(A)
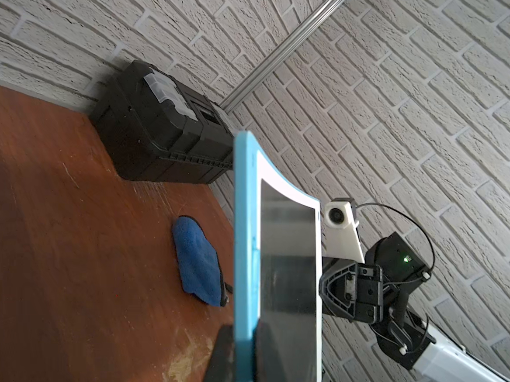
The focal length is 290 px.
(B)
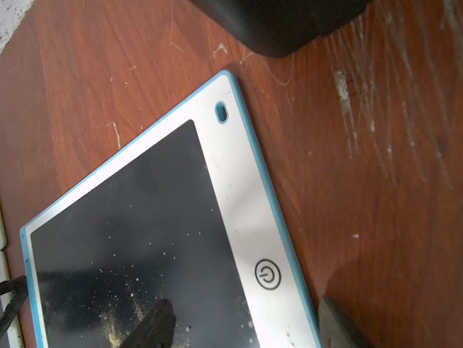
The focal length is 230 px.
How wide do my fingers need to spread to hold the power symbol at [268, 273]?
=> 12 millimetres
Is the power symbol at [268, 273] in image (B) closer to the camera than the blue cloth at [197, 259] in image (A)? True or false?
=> True
